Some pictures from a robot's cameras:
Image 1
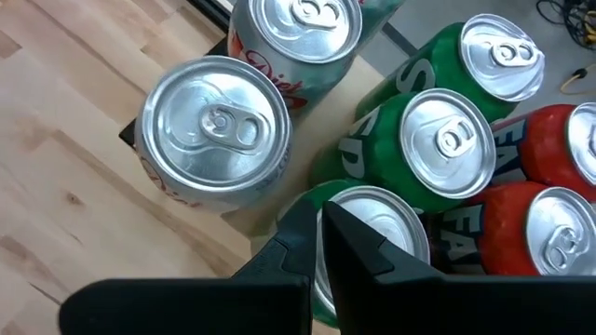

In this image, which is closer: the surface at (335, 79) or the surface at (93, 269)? surface at (335, 79)
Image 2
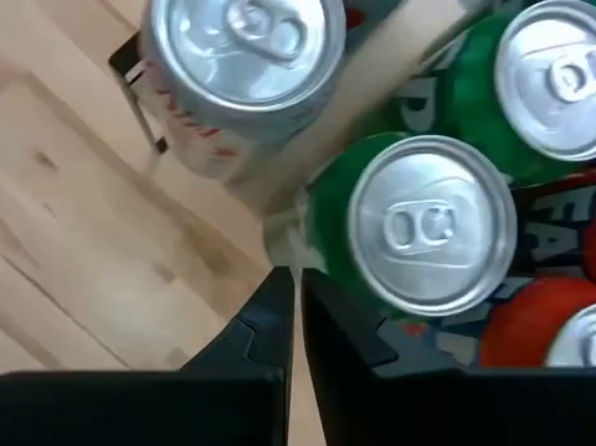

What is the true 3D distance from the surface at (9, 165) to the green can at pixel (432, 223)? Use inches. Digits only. 14.2
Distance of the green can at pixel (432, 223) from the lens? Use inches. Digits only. 4.8
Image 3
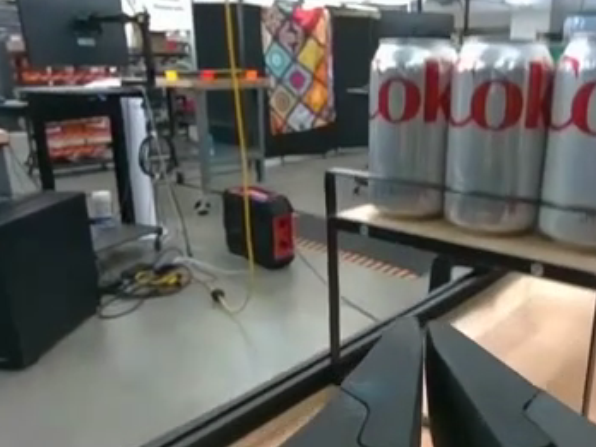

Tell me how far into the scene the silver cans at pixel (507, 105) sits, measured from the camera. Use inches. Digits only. 12.6
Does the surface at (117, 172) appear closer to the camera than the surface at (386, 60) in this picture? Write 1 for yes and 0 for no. 0
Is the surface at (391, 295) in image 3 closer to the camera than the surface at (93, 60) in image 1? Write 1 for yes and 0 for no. 0
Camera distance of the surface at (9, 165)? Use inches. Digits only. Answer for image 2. 13.0
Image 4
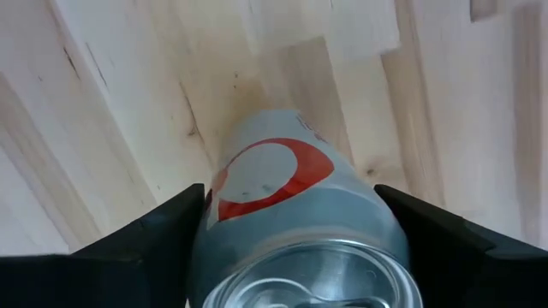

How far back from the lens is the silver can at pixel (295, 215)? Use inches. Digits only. 2.7
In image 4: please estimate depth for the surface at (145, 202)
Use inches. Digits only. 7.2
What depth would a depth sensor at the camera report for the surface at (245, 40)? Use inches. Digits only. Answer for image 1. 5.3
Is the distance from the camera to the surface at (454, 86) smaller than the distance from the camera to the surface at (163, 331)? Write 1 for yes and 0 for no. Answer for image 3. 1
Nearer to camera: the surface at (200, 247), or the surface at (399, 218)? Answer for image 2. surface at (399, 218)
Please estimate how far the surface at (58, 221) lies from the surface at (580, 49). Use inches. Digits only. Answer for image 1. 109.3
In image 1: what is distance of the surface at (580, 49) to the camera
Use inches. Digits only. 76.6
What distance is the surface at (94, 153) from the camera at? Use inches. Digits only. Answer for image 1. 13.5
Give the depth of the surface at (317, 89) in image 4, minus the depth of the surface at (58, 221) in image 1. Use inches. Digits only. -5.9
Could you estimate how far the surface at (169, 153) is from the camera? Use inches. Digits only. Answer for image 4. 6.9
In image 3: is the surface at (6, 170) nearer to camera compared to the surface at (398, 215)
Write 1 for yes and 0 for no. 0
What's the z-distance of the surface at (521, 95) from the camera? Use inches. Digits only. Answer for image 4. 7.1
